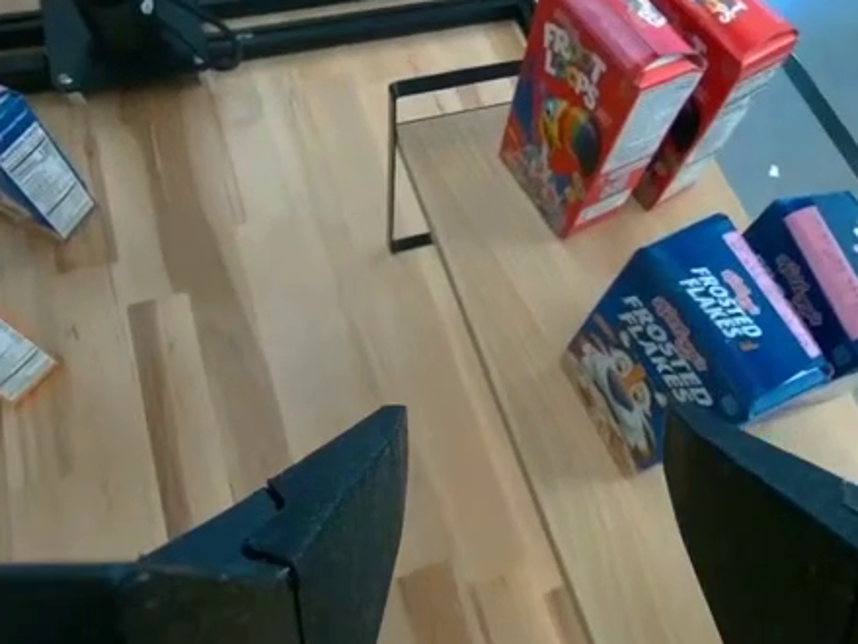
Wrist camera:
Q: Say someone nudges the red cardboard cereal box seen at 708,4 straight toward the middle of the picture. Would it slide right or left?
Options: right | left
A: left
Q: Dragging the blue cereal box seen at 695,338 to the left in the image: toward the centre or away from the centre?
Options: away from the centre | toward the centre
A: toward the centre
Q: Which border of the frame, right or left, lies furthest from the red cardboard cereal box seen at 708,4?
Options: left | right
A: left
